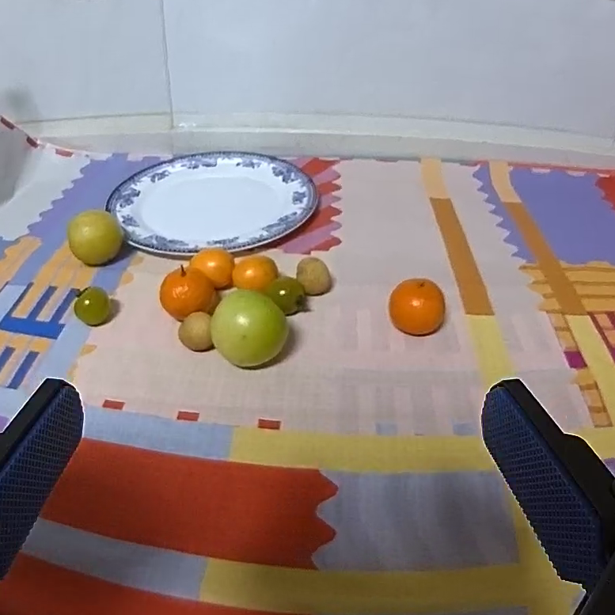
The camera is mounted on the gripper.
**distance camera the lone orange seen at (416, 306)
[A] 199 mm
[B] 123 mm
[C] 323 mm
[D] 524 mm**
[C]

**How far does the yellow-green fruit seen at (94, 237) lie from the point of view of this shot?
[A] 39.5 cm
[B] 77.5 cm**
[A]

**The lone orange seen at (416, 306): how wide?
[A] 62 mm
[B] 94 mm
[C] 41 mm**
[C]

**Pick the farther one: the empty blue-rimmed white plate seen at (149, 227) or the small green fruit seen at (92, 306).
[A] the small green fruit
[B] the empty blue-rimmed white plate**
[B]

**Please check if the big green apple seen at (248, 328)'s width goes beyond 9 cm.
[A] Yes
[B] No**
[B]

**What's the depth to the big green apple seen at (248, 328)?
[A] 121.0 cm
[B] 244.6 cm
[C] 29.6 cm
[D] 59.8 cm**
[C]

